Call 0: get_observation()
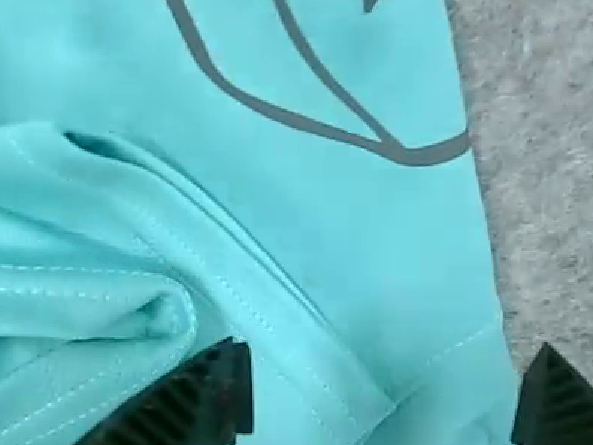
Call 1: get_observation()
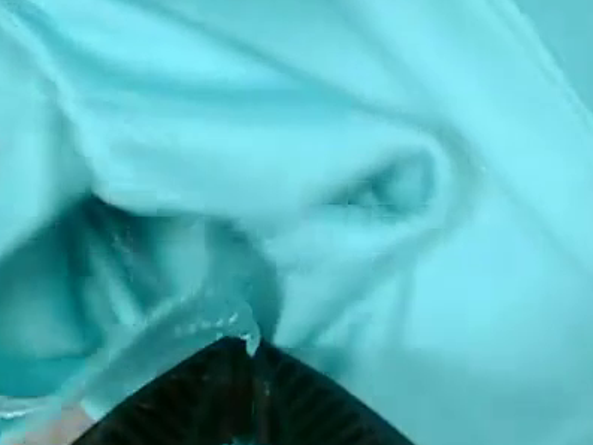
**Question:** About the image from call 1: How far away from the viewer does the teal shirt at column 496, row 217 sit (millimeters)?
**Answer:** About 119 millimetres from the camera.

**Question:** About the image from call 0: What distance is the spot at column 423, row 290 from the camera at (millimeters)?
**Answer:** Estimated at 177 millimetres.

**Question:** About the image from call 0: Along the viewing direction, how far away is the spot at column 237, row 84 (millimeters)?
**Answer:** 162 millimetres or so.

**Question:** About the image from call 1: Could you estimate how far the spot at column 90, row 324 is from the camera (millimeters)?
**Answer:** 131 millimetres.

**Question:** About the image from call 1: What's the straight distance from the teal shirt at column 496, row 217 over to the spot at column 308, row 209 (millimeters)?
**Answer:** About 33 millimetres, straight-line.

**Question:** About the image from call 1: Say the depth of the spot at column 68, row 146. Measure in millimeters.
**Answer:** Close to 112 millimetres.

